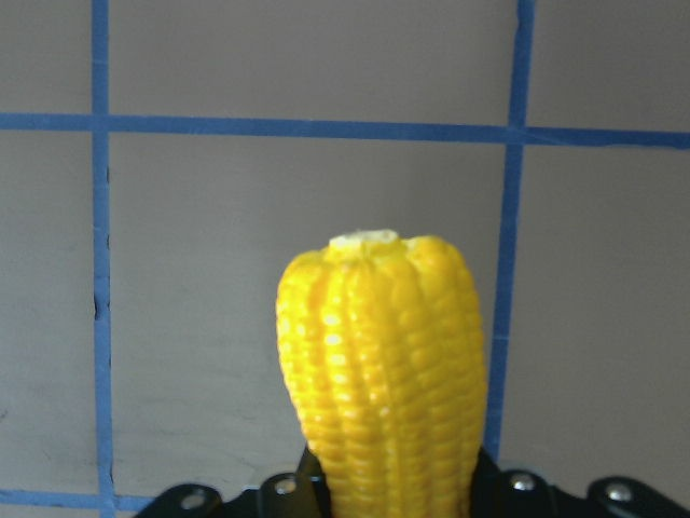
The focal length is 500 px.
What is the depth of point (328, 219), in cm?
29.2
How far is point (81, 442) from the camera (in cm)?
31.6
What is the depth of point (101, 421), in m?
0.314
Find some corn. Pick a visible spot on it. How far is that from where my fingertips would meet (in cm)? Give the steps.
Where the fingertips would meet: pixel (386, 440), depth ≈ 16.0 cm
Corn: pixel (382, 356), depth ≈ 11.4 cm
Ahead = object depth - fingertip depth = 11.4 - 16.0 = -4.6 cm
Right of the fingertips ≈ -0.4 cm
Down from the fingertips ≈ -3.6 cm
Straight-line distance = sqrt(ahead^2 + right^2 + down^2) = sqrt((-4.6)^2 + (-0.4)^2 + (-3.6)^2) = 5.9 cm
